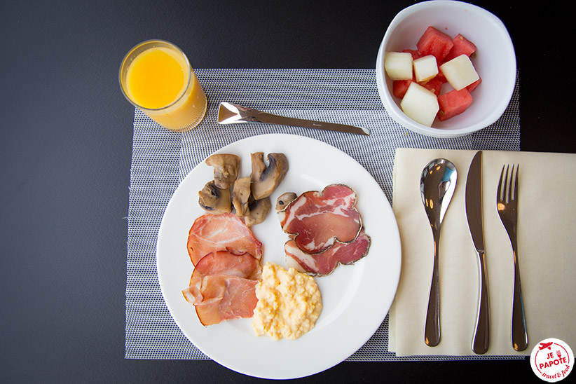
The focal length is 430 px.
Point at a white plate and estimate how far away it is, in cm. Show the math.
Position in the image: (339, 288)
Edge pixels: (211, 357), (366, 172)
Apparent size = √((366 − 211)² + (357 − 172)²) = 241 px
Real size ≈ 25.5 cm
Distance from the camera = focal length × real size ÷ apparent size = 430 × 25.5 ÷ 241 = 45.5 cm
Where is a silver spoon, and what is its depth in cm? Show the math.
Position in the image: (435, 213)
Edge pixels: (431, 346), (439, 158)
Apparent size = √((439 − 431)² + (346 − 158)²) = 188 px
Real size ≈ 20.4 cm
Distance from the camera = focal length × real size ÷ apparent size = 430 × 20.4 ÷ 188 = 46.7 cm
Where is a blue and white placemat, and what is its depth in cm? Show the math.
Position in the image: (209, 136)
Edge pixels: (127, 251), (517, 80)
Apparent size = √((517 − 127)² + (251 − 80)²) = 426 px
Real size ≈ 49.3 cm
Distance from the camera = focal length × real size ÷ apparent size = 430 × 49.3 ÷ 426 = 49.8 cm
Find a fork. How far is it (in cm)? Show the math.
Position in the image: (510, 226)
Edge pixels: (506, 166), (521, 350)
Apparent size = √((521 − 506)² + (350 − 166)²) = 185 px
Real size ≈ 20.0 cm
Distance from the camera = focal length × real size ÷ apparent size = 430 × 20.0 ÷ 185 = 46.5 cm
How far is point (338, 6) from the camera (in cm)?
51.8
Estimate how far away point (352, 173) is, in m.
0.462
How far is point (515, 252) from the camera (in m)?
0.463
